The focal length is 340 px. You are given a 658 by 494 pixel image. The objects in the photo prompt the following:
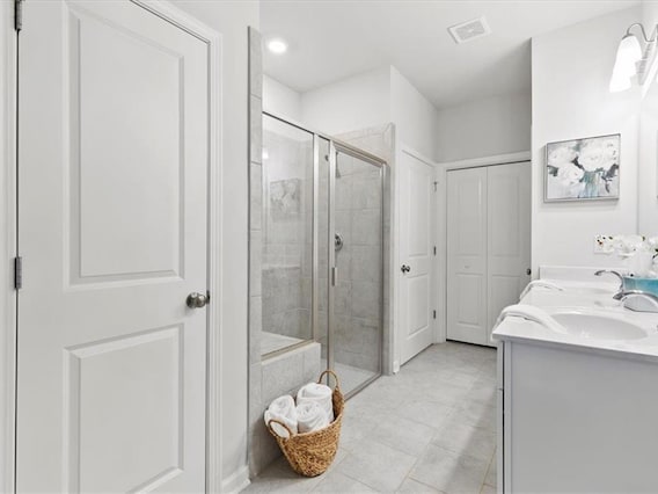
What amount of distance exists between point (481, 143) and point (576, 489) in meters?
3.30

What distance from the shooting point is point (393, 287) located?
9.64 ft

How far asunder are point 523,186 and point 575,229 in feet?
3.62

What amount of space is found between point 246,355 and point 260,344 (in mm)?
89

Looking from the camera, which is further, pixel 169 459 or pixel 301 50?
pixel 301 50

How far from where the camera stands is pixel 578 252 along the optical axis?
2.32 m

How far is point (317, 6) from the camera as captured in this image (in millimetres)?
2240

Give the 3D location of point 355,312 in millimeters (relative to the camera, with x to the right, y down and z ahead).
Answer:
(216, 529, 2747)

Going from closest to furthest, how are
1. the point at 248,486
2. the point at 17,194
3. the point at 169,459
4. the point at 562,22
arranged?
the point at 17,194 → the point at 169,459 → the point at 248,486 → the point at 562,22

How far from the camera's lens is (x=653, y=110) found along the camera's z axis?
69.0 inches

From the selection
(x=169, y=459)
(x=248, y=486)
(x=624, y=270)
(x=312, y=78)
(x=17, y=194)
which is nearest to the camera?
(x=17, y=194)

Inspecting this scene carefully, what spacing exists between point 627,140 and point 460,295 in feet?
6.80

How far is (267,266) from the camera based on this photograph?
200cm

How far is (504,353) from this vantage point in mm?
1071

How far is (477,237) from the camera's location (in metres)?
3.60

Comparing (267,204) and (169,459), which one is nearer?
(169,459)

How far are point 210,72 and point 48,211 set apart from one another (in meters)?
0.81

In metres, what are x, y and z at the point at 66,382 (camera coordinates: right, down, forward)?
(-0.79, 0.41, 1.07)

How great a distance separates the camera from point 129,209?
120 cm

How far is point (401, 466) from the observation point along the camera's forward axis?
66.8 inches

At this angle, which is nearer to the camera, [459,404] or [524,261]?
[459,404]

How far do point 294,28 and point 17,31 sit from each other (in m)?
1.90

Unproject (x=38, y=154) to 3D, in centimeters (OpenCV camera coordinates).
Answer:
(-82, -26, 100)
